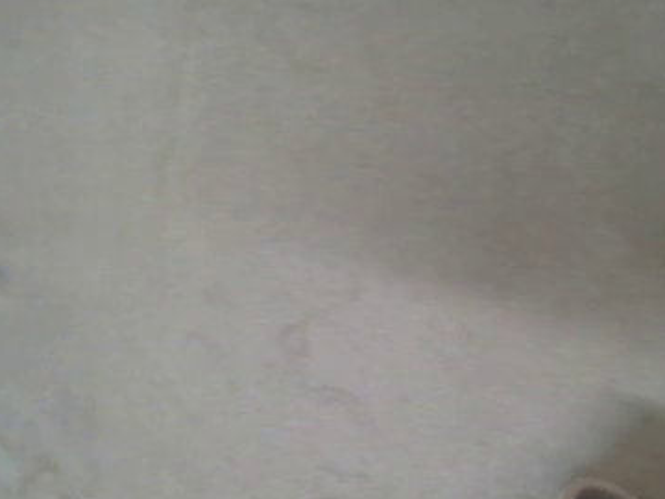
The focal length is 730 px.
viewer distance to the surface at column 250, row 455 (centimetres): 16
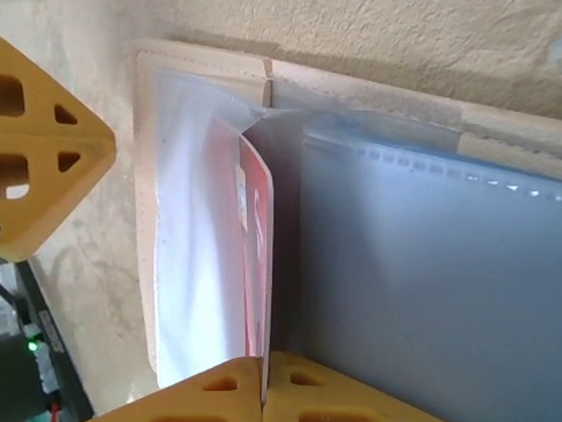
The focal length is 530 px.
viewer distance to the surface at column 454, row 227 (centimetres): 7
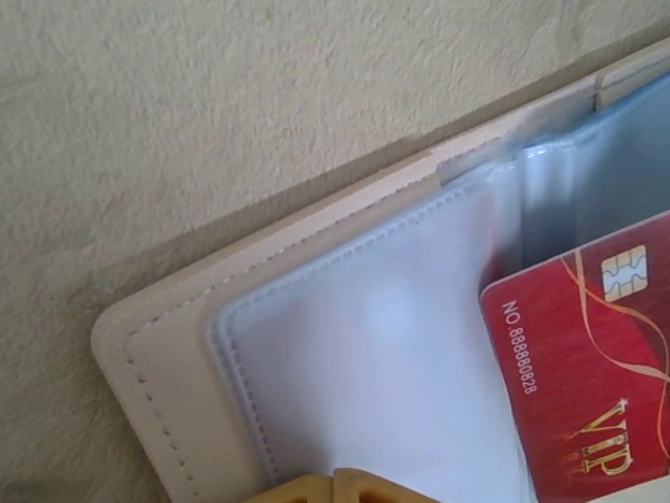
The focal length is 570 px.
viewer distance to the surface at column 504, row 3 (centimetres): 10
